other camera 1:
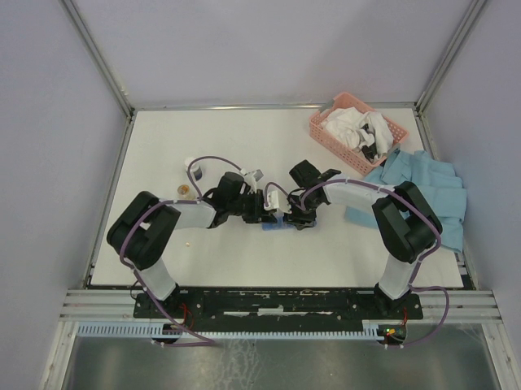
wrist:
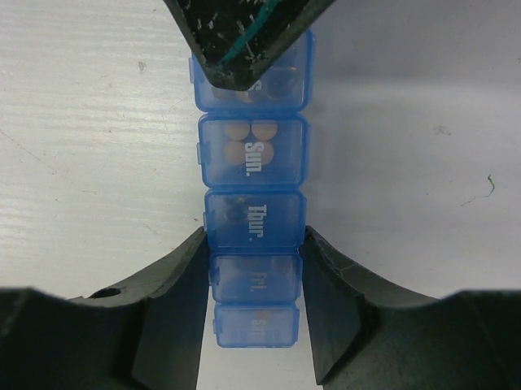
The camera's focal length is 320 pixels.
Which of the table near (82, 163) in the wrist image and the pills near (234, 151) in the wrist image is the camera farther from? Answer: The table.
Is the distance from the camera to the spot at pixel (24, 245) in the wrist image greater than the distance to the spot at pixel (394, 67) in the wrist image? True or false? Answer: True.
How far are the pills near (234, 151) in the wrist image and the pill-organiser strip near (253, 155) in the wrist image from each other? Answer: 0.7 centimetres.
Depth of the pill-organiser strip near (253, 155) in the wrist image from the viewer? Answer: 11.4 centimetres.
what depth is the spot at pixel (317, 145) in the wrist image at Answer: 13.5 centimetres.
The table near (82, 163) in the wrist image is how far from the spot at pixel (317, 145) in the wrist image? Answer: 10.3 centimetres.
